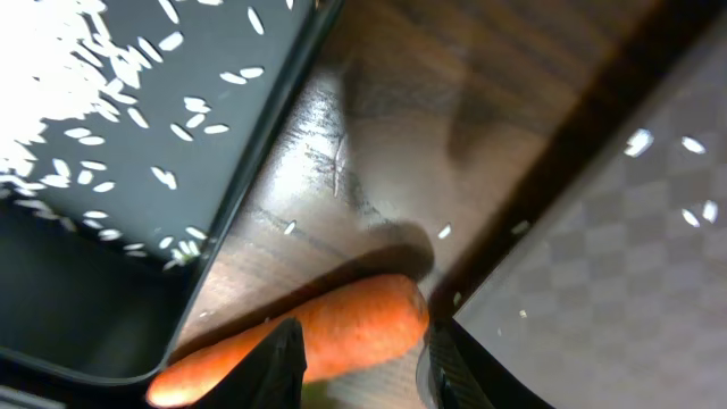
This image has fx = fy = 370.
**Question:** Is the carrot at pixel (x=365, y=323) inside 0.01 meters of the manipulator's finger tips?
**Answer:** No.

